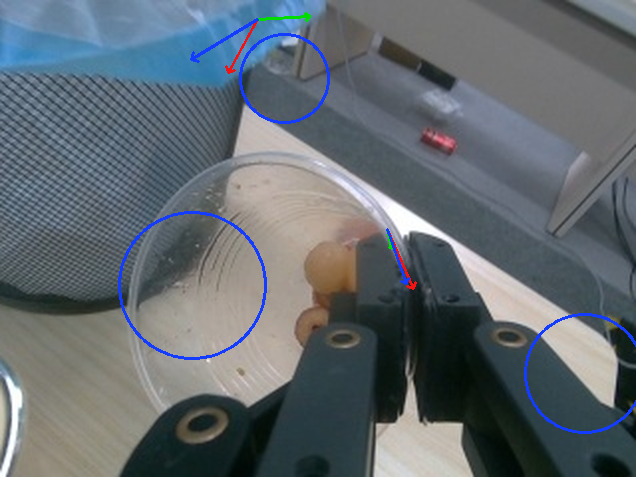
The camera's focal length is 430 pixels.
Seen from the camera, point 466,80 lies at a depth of 1.39m.
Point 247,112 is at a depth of 0.48m.
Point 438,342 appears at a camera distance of 0.07m.
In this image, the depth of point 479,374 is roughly 0.06m.
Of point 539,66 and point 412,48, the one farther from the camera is point 412,48.
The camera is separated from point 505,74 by 1.31m.
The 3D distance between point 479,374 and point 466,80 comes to 1.51m.
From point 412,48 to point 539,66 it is 0.42m.
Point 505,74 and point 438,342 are 1.46m apart.
